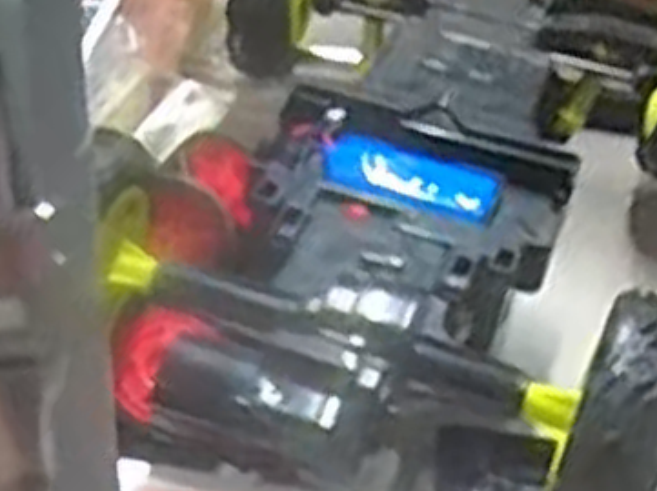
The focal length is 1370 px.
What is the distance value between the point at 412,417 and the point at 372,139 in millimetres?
123

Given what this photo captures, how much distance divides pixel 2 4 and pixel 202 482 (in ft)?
1.169

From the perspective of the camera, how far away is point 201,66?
0.768 meters

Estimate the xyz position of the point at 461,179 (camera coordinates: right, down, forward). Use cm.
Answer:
(5.6, -2.8, 60.0)

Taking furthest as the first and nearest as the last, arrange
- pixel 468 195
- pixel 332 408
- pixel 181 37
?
pixel 181 37, pixel 468 195, pixel 332 408

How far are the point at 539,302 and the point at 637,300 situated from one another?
186 millimetres

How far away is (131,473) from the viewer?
1.664 ft

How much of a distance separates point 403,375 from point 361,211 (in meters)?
0.093

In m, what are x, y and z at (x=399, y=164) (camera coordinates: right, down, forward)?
(0.030, -0.034, 0.597)

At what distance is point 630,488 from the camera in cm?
44.2

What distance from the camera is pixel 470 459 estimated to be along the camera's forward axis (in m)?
0.568

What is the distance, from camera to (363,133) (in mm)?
613

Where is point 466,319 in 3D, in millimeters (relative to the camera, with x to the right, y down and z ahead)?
(53, 29, 540)

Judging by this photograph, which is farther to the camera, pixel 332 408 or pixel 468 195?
pixel 468 195

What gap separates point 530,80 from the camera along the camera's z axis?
0.631 metres

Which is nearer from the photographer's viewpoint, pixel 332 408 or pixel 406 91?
pixel 332 408

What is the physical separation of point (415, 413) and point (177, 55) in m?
0.260

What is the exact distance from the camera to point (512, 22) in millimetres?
671

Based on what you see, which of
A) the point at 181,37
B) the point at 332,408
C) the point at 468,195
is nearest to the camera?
the point at 332,408

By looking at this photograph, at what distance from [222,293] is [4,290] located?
315 millimetres

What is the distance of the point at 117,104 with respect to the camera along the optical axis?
674mm

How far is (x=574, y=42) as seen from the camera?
677mm
